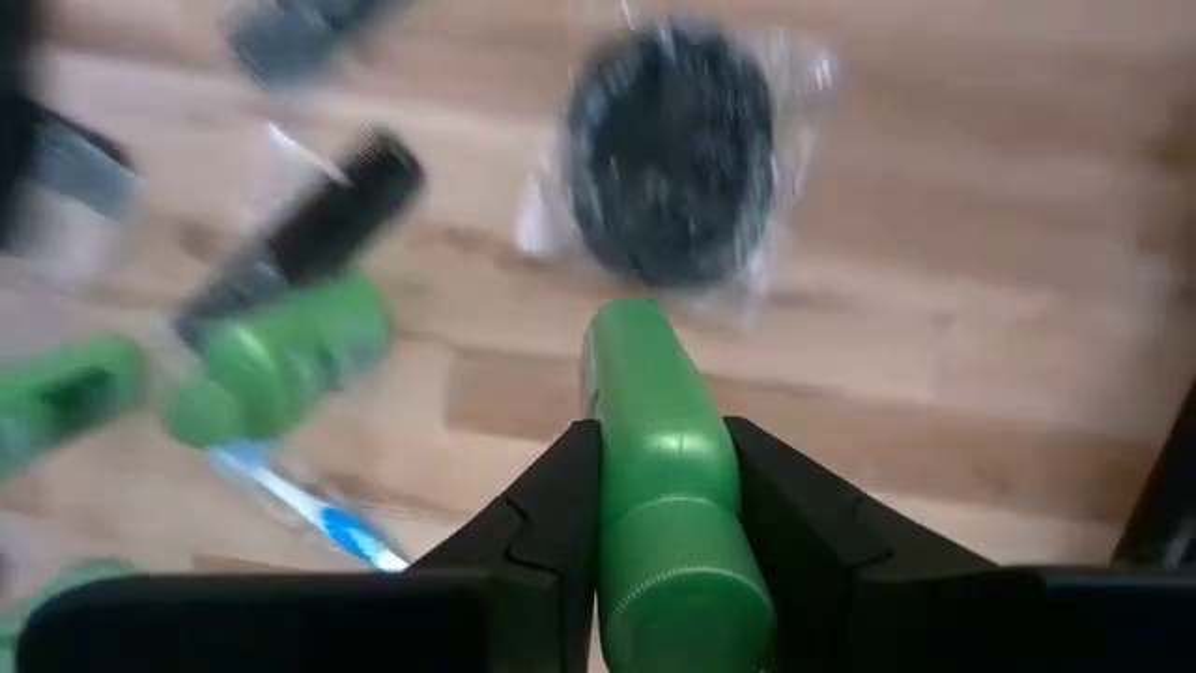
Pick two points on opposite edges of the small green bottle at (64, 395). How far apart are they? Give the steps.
Real span: about 3.6 cm
Edge pixels: (53, 352), (76, 435)
Span in pixels = sqrt((76 - 53)^2 + (435 - 352)^2) = 86 px
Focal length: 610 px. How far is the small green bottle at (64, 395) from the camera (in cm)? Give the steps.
Distance from the camera = focal length * real span / span in pixels = 610 * 3.6 / 86 = 25.5 cm
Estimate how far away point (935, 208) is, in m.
0.237
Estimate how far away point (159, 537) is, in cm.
29.4
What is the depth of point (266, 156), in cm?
23.9
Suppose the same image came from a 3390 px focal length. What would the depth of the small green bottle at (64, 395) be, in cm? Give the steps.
Distance from the camera = focal length * real span / span in pixels = 3390 * 3.6 / 86 = 141.9 cm
